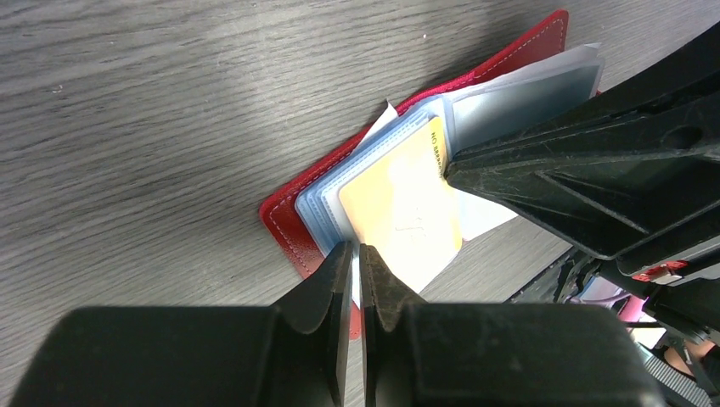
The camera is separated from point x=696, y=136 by 11 cm.
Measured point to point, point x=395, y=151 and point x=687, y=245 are 11 cm apart.
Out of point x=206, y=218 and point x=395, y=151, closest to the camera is point x=206, y=218.
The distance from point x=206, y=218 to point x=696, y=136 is 15 cm.
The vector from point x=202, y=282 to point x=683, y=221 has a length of 17 cm.
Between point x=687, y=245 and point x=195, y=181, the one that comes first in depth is point x=195, y=181.
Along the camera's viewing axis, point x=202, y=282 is 13 cm out.
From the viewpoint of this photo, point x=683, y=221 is 13 cm away.
